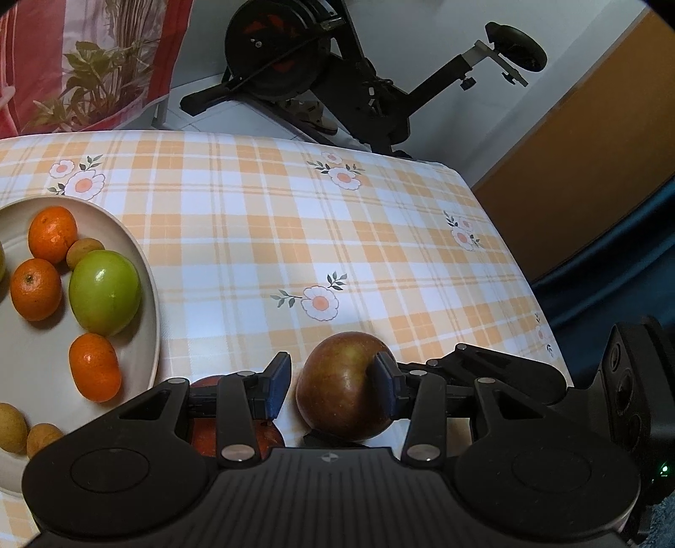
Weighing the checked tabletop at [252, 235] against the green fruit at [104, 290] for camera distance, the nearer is the green fruit.
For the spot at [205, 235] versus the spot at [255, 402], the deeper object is the spot at [205, 235].
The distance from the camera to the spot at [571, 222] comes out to 607 mm.
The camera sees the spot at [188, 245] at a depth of 219 mm.
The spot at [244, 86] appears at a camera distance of 1090 mm.
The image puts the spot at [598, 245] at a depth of 585 mm.
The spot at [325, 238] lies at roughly 282 mm from the camera.
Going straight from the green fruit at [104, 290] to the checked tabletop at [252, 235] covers 134 mm.
